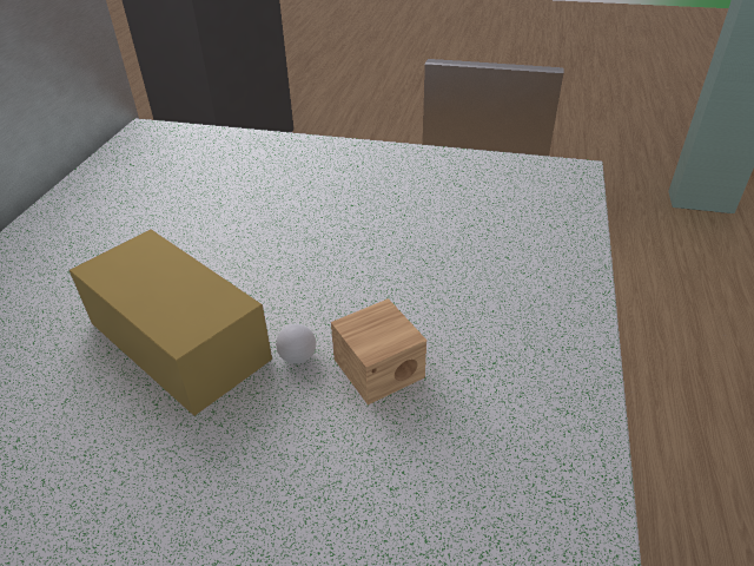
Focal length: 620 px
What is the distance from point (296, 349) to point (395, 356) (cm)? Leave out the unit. 11
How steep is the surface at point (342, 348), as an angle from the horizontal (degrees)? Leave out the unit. 89
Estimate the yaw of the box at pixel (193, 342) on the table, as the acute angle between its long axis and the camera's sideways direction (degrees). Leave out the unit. 42
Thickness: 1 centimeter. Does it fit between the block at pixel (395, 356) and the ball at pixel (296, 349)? Yes.
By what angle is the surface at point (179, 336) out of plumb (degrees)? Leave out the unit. 90
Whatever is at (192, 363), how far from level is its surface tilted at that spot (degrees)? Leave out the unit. 90
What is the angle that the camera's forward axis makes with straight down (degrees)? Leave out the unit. 50
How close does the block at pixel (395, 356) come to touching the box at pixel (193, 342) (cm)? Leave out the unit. 7
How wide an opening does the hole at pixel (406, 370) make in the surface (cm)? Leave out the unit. 3
